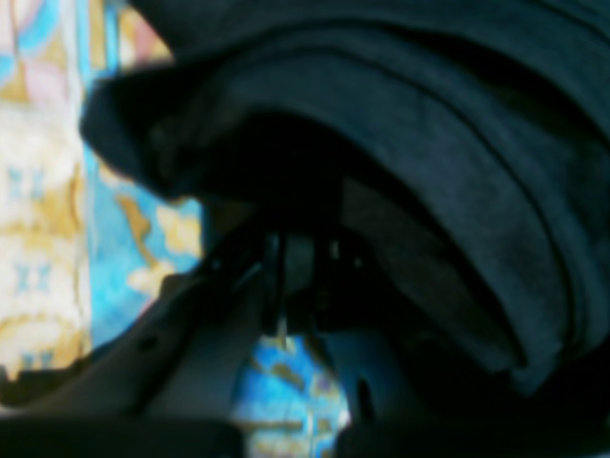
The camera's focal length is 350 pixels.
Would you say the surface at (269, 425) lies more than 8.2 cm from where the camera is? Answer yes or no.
yes
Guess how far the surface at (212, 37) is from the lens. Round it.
Maybe 10 cm.
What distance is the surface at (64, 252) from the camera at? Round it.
Its depth is about 10 cm.
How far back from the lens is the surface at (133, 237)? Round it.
Its depth is about 11 cm.
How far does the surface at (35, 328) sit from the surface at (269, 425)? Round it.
Best guess: 9 cm.
